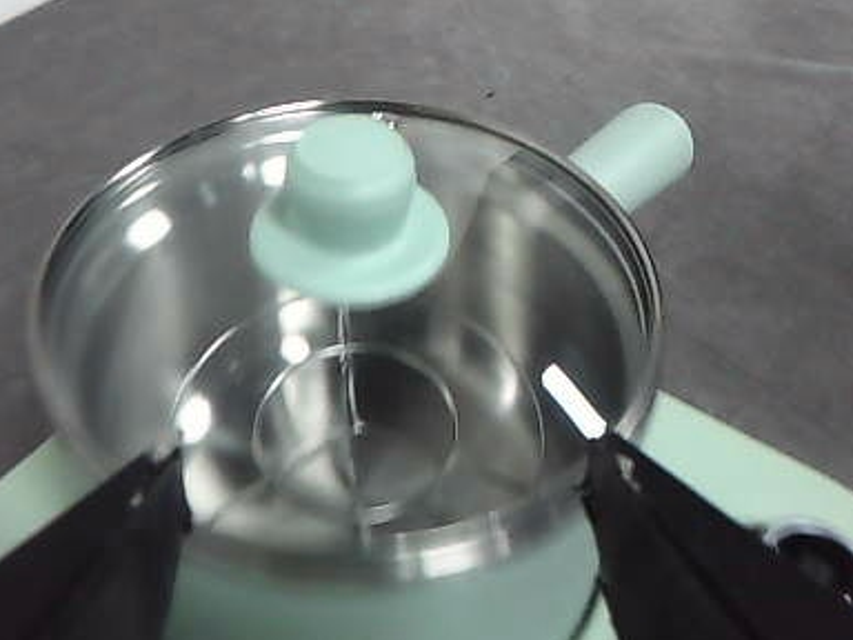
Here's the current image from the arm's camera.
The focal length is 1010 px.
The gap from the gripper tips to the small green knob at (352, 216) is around 110 mm.
